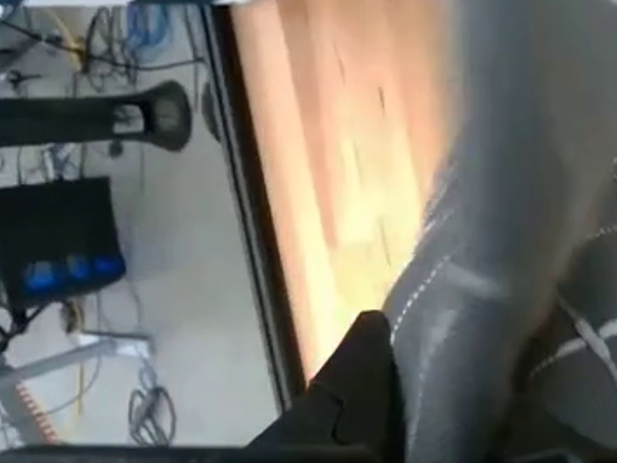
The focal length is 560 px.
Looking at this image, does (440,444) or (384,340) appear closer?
(440,444)

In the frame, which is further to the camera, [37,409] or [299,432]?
[37,409]

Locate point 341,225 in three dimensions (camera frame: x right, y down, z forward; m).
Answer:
(0.025, -0.004, 0.408)

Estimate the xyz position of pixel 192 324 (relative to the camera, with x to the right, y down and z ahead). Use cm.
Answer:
(-48.8, 39.4, 241.1)

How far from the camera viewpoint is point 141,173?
8.125 ft

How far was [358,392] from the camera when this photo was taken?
0.069 metres

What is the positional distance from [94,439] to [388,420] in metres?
3.727

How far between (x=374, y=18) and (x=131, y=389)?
2893 mm

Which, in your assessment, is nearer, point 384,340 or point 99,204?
point 384,340

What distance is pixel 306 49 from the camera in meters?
0.404

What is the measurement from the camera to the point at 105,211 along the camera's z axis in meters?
2.695

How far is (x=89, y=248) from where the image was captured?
2.634 m

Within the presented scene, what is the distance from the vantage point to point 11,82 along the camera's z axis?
3.158 meters

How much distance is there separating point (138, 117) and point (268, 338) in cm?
181.5

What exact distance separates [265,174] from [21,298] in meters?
2.317

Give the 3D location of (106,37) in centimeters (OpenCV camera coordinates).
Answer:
(-85.8, -82.9, 246.4)

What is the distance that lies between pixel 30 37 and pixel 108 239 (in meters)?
1.086

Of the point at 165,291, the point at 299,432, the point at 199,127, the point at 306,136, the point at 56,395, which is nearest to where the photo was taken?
the point at 299,432

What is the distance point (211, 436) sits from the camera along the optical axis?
2.449 m

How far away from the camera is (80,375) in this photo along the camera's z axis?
3.326m

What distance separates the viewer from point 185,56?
209.0 centimetres

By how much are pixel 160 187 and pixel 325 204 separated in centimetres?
207.0

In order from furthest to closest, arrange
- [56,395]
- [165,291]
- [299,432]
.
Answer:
1. [56,395]
2. [165,291]
3. [299,432]
